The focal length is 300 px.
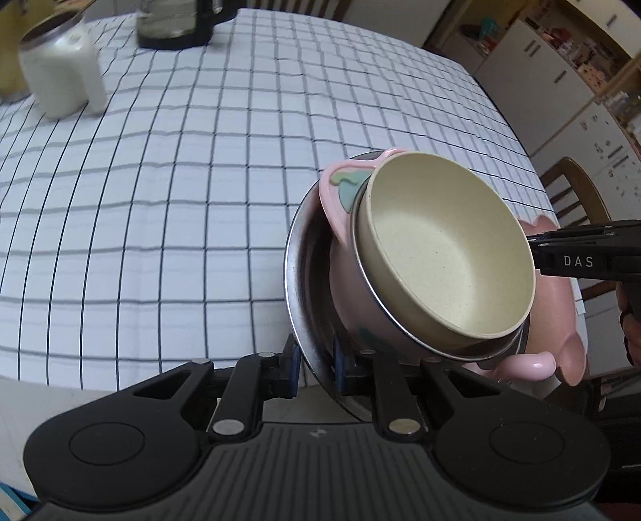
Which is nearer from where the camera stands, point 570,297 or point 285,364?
point 285,364

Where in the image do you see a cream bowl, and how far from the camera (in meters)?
(445,253), 0.176 meters

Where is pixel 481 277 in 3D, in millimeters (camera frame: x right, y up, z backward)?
(103, -6, -169)

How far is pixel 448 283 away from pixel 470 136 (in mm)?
431

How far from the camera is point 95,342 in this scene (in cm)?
19.0

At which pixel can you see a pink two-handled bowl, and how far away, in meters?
[341, 209], 0.148 meters

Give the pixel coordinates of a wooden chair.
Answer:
[577, 188]

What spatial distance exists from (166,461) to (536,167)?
247.2 centimetres

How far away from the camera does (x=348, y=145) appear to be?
347 mm

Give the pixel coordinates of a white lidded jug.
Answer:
[60,76]

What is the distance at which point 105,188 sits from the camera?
0.24 m

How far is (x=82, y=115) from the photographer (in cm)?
25.4

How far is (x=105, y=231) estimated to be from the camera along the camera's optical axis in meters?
0.22

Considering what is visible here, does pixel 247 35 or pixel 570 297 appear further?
pixel 247 35

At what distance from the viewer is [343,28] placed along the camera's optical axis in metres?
0.50

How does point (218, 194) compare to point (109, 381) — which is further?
point (218, 194)

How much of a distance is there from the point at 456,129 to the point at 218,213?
0.43 meters

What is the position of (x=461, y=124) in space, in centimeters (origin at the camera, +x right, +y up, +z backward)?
(26.8, 26.7, -46.7)

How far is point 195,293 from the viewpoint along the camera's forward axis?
0.762 feet

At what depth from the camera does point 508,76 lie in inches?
67.07

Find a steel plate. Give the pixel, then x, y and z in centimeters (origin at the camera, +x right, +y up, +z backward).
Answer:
(299, 281), at (-0.9, -0.6, -14.5)

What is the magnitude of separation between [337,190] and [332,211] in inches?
0.61
